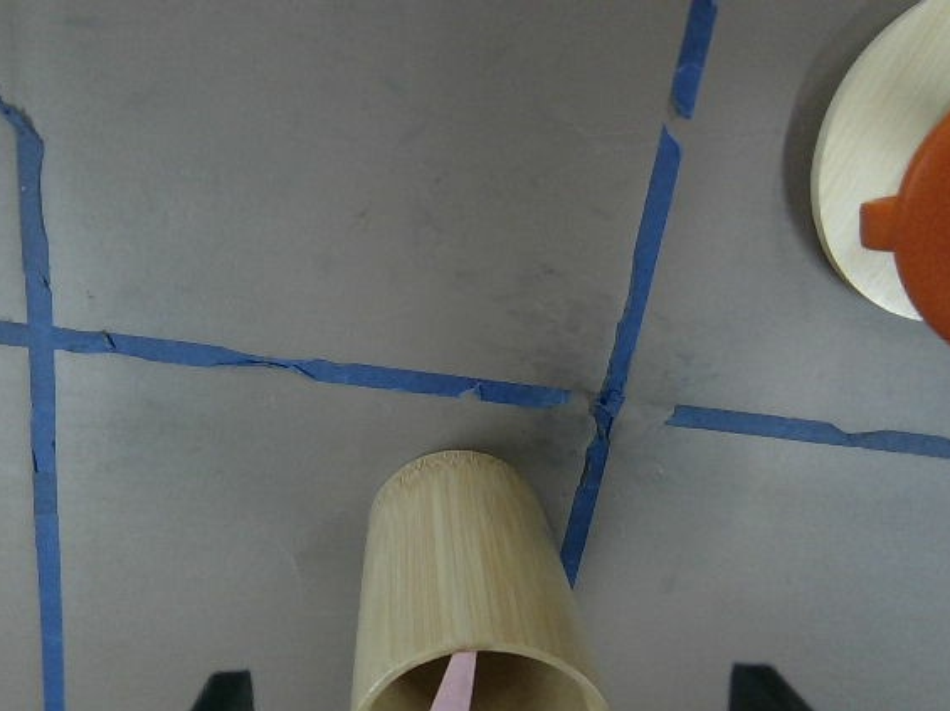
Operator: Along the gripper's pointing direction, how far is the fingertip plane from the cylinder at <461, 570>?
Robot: 9.5 centimeters
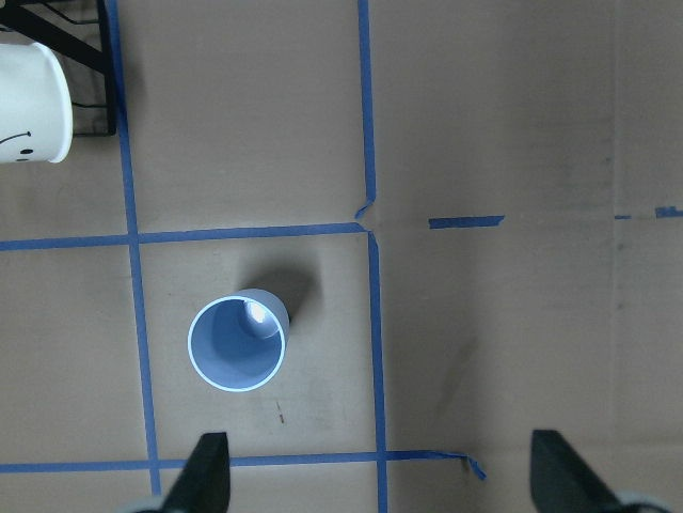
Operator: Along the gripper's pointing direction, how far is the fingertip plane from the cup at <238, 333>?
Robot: 33.0 centimeters
